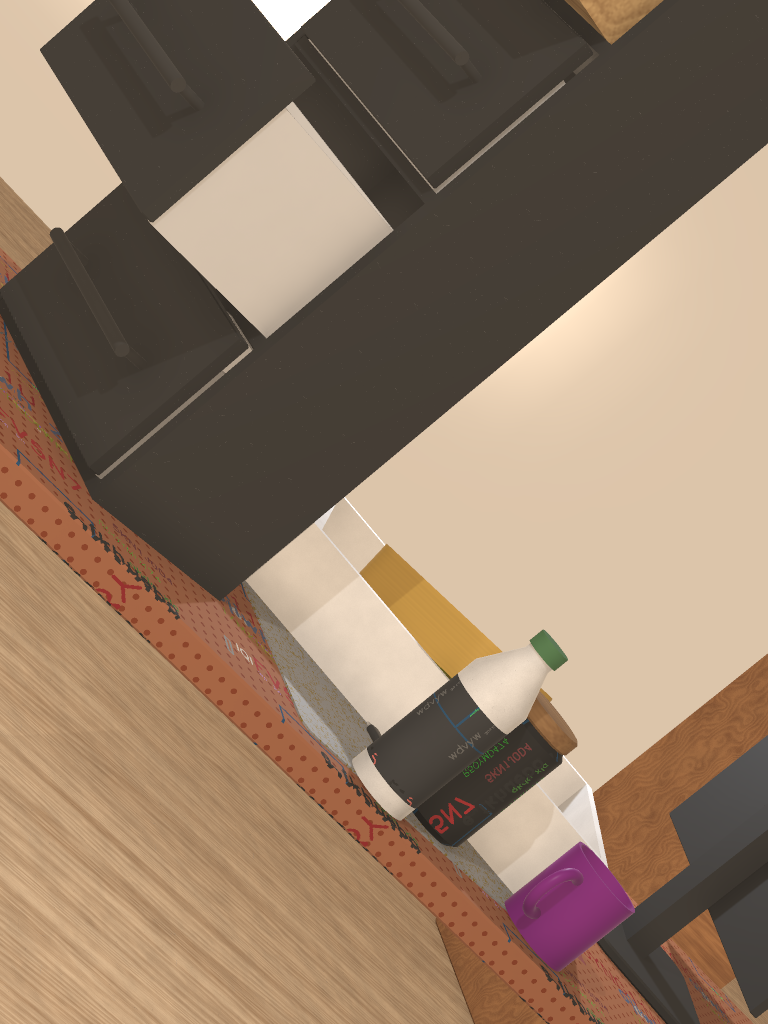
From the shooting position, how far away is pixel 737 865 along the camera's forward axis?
1989 millimetres

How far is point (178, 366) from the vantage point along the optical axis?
1.493 m

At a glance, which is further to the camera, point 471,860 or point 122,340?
point 471,860

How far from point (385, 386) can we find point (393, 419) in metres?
0.034

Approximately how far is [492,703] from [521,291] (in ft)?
1.003

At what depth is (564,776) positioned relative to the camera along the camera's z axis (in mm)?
1994

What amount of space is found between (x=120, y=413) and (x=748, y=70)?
511mm

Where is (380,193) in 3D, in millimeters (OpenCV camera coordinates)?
(-3, -265, 1740)

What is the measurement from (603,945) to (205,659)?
62.5 cm

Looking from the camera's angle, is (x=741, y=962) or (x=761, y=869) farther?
(x=761, y=869)

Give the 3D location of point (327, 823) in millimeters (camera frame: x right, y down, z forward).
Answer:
(-109, 602, 4041)

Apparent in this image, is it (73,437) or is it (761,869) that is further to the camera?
(761,869)

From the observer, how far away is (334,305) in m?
1.468

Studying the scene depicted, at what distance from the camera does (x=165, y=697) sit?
12.162 feet

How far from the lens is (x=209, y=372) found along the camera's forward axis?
1481 mm

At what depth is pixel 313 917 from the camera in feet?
11.577

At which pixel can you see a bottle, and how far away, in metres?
[455, 725], 1.558 metres

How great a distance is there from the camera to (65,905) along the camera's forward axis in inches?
104.64
